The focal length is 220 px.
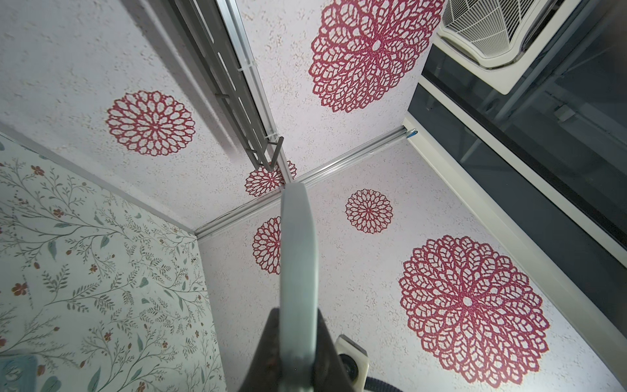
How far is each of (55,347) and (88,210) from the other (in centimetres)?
22.9

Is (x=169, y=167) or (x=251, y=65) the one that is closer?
(x=251, y=65)

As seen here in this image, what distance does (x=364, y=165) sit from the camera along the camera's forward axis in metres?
0.917

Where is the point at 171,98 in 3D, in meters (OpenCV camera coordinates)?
(-0.269, -0.190, 0.468)

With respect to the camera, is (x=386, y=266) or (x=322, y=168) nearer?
(x=386, y=266)

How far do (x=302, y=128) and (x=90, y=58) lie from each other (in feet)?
1.575

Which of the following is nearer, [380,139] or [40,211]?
[40,211]

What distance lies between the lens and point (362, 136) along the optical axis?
33.81 inches

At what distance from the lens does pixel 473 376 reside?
60.0 cm

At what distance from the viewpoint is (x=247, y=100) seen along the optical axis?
48.8 cm

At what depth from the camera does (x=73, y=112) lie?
1.338 ft

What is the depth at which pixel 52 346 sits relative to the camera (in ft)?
0.954

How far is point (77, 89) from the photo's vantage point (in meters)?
0.385

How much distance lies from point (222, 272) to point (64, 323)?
52.0 centimetres

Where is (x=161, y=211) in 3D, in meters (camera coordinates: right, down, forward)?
(-0.424, 0.051, 0.682)

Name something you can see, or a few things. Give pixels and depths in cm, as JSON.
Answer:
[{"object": "case", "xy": [298, 265], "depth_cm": 6.7}]

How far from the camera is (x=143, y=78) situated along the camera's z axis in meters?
0.417

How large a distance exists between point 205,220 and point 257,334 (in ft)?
1.409
